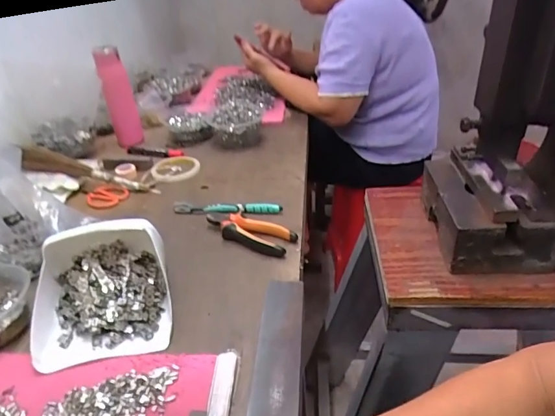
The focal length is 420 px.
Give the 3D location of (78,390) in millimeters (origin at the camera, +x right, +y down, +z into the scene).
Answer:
(-201, 185, 428)

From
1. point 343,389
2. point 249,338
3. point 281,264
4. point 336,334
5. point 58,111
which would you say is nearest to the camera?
point 249,338

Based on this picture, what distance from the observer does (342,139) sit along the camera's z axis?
1194 millimetres

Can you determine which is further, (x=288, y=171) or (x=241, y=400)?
(x=288, y=171)

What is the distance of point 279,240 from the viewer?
0.64m

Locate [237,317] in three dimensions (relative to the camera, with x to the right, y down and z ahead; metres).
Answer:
(-0.049, 0.133, 0.518)

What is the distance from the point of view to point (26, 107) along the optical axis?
2.982ft

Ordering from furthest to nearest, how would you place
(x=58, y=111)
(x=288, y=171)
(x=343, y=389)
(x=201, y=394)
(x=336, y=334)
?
(x=343, y=389) > (x=336, y=334) > (x=58, y=111) > (x=288, y=171) > (x=201, y=394)

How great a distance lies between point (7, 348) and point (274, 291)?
12.54 inches

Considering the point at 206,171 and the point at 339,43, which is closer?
the point at 206,171

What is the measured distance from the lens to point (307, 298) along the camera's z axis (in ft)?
5.03

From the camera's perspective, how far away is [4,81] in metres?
0.86

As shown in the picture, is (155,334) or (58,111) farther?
(58,111)

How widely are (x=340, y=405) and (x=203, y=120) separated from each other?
84.1 centimetres

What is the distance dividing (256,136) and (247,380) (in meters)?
0.62

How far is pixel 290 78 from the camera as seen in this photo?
113.3 cm

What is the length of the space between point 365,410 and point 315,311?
2.721 ft

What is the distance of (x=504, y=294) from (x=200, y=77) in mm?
1092

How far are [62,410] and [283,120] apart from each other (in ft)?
2.67

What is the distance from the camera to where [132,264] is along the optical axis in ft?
1.77

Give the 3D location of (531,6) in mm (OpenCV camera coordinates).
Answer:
(287, -227, 477)

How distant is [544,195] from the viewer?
23.48 inches

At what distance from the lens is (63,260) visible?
574mm
